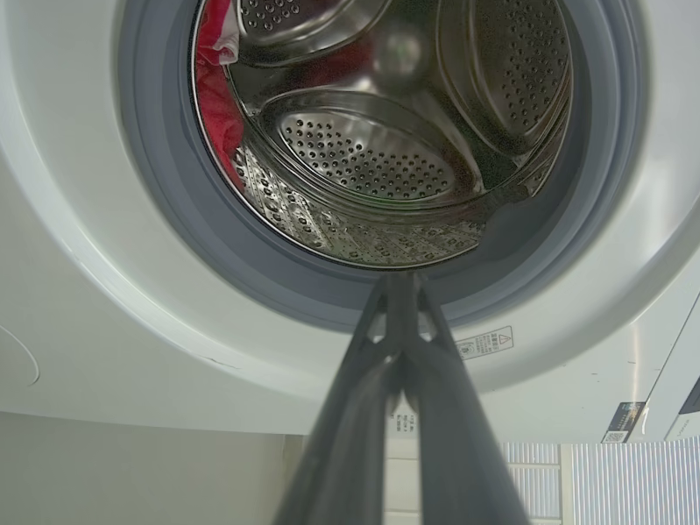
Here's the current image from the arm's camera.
Which object has the greater depth, pixel x=583, y=253 or pixel x=462, y=195?
Answer:
pixel x=462, y=195
Which object has the greater depth, pixel x=357, y=137 or pixel x=293, y=277?
Answer:
pixel x=357, y=137
Which object has the greater depth, pixel x=56, y=180 or pixel x=531, y=94?
Answer:
pixel x=531, y=94
how far away is pixel x=533, y=359 from the camera in this shot
In centimetres, please.
Answer:
36.9
